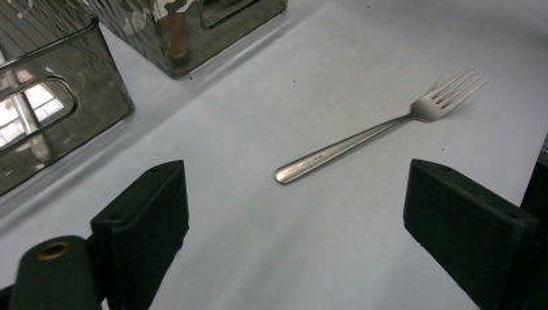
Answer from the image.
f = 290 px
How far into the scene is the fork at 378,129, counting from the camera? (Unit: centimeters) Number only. 23.6
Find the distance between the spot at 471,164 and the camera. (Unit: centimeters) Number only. 22.8
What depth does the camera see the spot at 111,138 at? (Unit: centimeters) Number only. 21.3
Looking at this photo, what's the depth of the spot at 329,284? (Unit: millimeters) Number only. 175
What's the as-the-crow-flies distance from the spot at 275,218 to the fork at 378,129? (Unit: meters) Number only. 0.112
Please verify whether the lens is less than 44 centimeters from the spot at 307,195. yes
